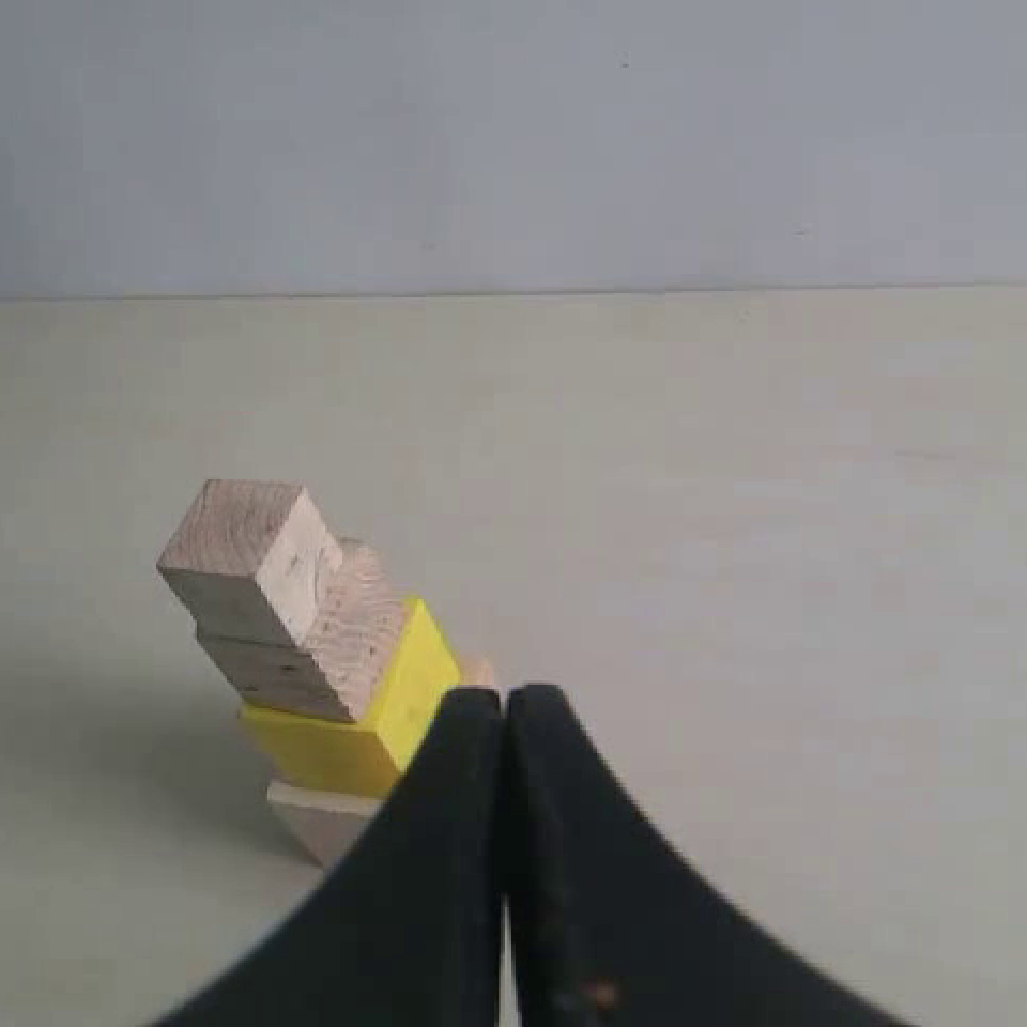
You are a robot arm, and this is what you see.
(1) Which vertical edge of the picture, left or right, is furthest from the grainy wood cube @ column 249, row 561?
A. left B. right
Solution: B
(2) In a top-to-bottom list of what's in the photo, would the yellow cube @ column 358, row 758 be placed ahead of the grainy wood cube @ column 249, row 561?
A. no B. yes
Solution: A
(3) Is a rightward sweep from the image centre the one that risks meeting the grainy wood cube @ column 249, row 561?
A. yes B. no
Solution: B
